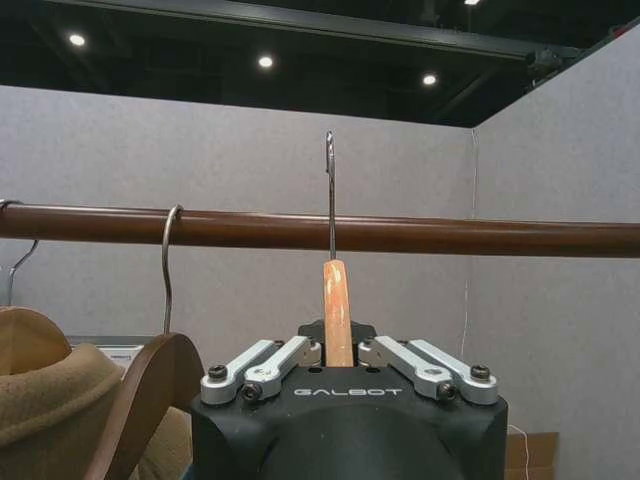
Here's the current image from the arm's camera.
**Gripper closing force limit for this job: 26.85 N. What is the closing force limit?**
The gripper closing force limit is 26.85 N.

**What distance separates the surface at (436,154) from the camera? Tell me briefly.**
The camera is 2.2 m from the surface at (436,154).

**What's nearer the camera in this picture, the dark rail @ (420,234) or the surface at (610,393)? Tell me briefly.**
The dark rail @ (420,234).

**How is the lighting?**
Indoor, fairly even and slightly dim

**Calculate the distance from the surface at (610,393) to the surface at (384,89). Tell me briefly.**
Close to 3.1 m.

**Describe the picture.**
A black and silver gripper holds a light wooden hanger upright near a brown clothes rail, with other hangers and a tan garment on the left.

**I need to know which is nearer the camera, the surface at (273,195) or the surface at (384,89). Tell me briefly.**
Should be the surface at (273,195).

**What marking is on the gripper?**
The word GALBOT in light letters

